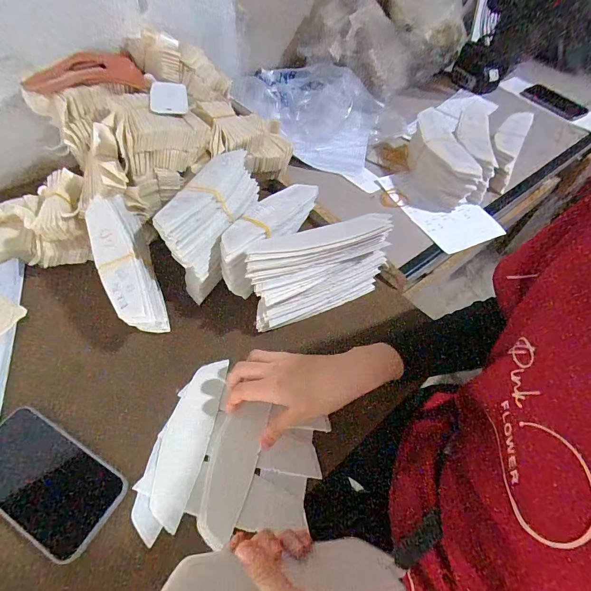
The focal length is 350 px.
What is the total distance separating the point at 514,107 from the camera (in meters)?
0.859

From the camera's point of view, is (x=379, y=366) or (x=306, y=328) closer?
(x=379, y=366)

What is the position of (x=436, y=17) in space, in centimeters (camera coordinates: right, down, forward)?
(33.9, -66.8, 83.7)

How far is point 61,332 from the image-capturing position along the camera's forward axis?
1.537 feet

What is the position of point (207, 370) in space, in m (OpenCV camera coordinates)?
(-0.108, 0.093, 0.429)

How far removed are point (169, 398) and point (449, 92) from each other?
975mm

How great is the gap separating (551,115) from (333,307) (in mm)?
774

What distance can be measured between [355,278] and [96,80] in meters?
0.473

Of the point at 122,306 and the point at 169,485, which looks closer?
the point at 169,485

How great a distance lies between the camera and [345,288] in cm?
49.2

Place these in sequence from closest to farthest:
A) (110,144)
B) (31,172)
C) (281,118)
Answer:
(110,144), (31,172), (281,118)

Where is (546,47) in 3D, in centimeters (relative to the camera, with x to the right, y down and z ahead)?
(61.2, -60.4, 84.9)

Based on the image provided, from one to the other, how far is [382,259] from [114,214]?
37.1 centimetres

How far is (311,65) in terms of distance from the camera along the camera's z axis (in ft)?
2.516

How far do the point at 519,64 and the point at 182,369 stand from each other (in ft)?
3.458

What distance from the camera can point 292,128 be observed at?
0.724 metres

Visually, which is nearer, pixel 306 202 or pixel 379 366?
pixel 379 366

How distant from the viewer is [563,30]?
83.0cm

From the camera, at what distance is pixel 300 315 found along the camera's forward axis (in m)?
0.473

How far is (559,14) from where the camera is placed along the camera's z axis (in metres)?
0.793

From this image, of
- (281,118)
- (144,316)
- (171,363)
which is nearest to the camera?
(144,316)

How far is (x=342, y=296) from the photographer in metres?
0.497

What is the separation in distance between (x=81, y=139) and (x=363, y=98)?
55.8 cm
